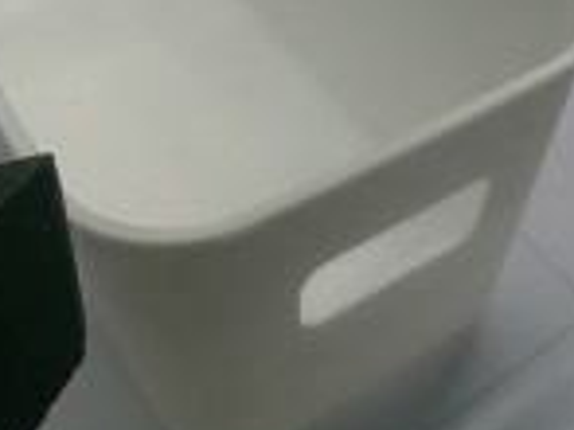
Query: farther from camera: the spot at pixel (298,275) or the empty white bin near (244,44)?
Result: the empty white bin near (244,44)
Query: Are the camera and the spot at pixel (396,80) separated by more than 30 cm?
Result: no
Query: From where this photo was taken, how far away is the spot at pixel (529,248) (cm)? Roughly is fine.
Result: 22 cm
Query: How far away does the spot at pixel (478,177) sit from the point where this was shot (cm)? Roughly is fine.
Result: 14 cm
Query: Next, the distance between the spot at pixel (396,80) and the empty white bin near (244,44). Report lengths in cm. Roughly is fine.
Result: 7 cm
